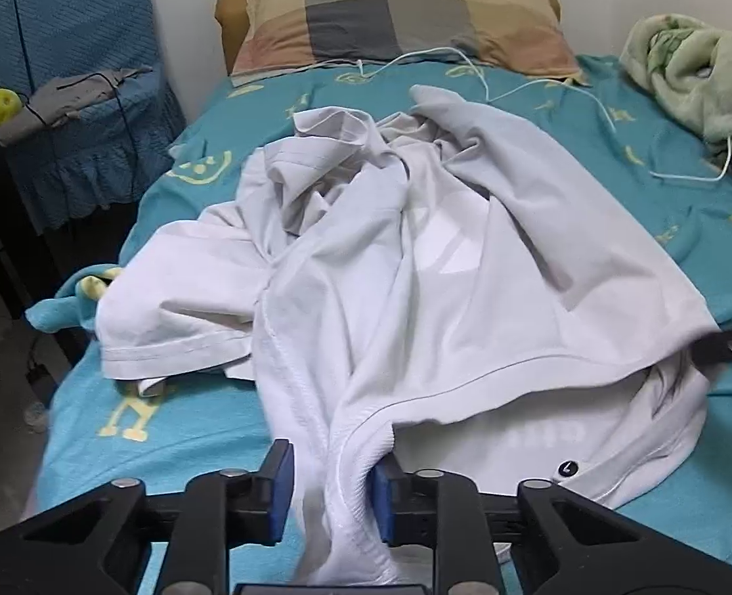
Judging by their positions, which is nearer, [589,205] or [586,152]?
[589,205]

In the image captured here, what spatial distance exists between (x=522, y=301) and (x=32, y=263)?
78.0cm

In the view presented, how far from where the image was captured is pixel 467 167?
0.326 meters

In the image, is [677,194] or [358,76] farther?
[358,76]

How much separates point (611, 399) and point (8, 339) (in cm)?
120.4

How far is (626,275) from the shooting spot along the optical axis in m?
0.256

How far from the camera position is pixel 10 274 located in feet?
3.228

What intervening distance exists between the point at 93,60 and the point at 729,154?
137.2 centimetres

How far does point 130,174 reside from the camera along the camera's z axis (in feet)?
3.018

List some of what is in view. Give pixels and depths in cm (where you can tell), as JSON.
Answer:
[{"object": "crumpled white T-shirt", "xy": [392, 284]}, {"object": "white cable", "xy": [549, 81]}, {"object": "turquoise sheet", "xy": [557, 113], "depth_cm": 68.5}, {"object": "checked pillow", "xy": [406, 12], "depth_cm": 89.6}]

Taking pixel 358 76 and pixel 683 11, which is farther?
pixel 683 11

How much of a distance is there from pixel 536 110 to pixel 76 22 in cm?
112.3

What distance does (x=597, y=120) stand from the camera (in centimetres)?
67.5

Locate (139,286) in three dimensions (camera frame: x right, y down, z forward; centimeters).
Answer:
(-13.1, -0.8, 26.5)

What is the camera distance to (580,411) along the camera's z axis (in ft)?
0.719

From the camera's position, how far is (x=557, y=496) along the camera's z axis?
0.089 metres

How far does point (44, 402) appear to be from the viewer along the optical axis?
732 mm

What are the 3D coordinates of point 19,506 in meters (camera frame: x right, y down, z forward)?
(-0.581, 0.342, 0.618)
